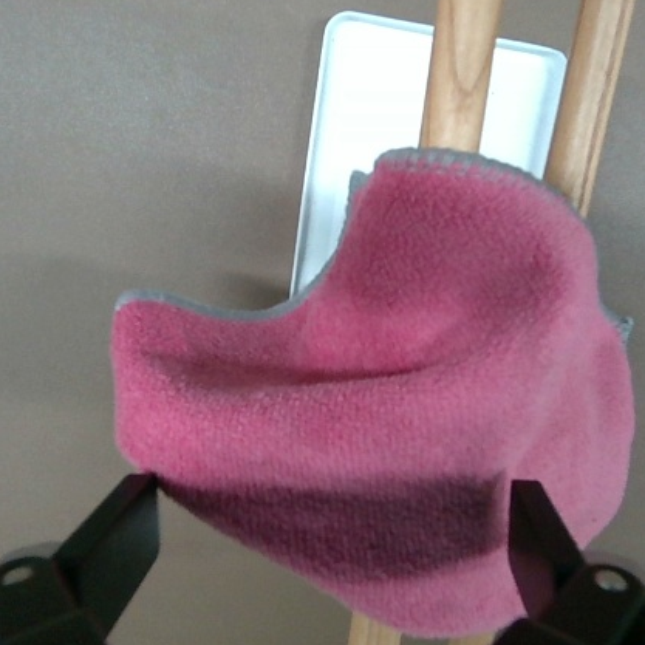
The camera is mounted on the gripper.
As viewed by the camera, the white tray at (376, 56) sits, relative to the gripper fingers, on the right.
Along the camera's depth axis, the white tray at (376, 56) relative to the magenta cloth at (348, 427) is farther.
The vertical direction in the picture that takes the magenta cloth at (348, 427) to the white tray at (376, 56) is up.
